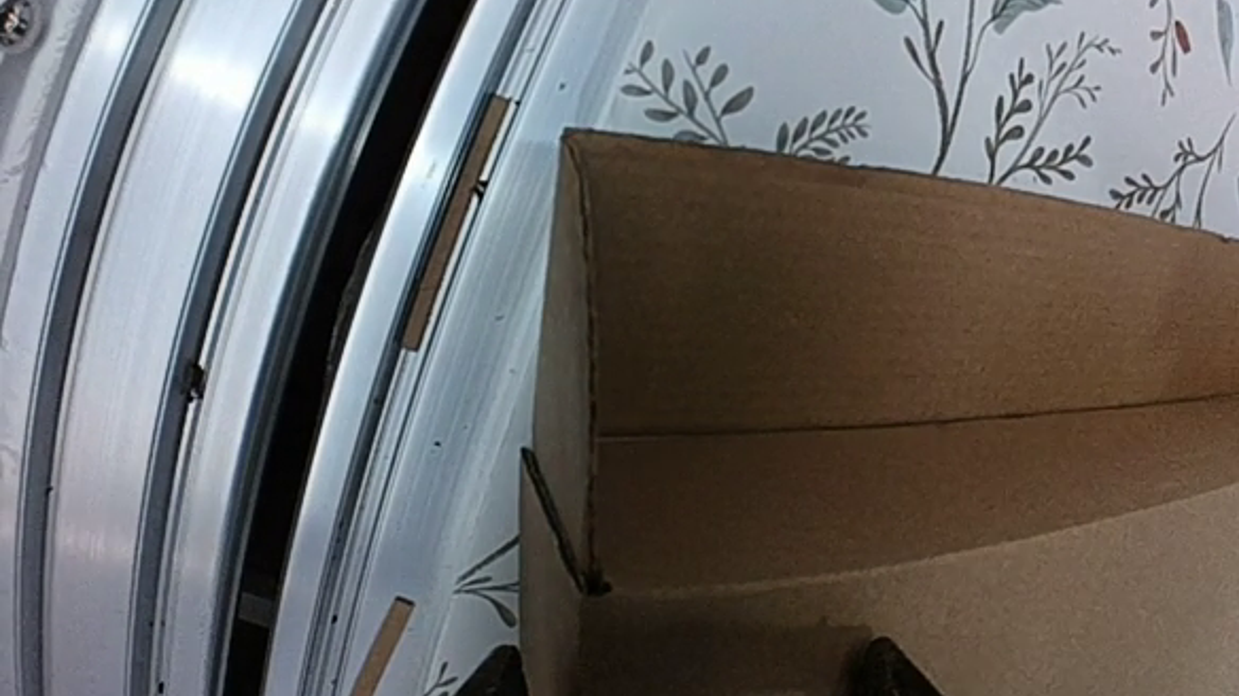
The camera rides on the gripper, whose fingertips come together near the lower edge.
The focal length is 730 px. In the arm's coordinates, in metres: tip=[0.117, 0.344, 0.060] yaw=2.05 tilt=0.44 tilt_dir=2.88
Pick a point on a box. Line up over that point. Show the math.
Box: at (1030, 438)
Where the gripper would land: (690, 679)
Offset right in the image ≈ 0.089 m
Offset up in the image ≈ 0.016 m
Image right, in the arm's axes = (cos(yaw), sin(yaw)) = (cos(2.05), sin(2.05)) = (-0.461, 0.887)
Image up, in the arm's axes = (-sin(yaw), cos(yaw)) = (-0.887, -0.461)
Move = offset right · image right + offset up · image up = 0.089 · (-0.461, 0.887) + 0.016 · (-0.887, -0.461) = (-0.055, 0.072) m
Target = tip + move = (0.117, 0.344) + (-0.055, 0.072) = (0.062, 0.416) m
Distance to move = √((-0.055)² + 0.072²) = 0.091 m
Lined up before the move (within 0.02 m)? 0.091 ≥ 0.02, so no
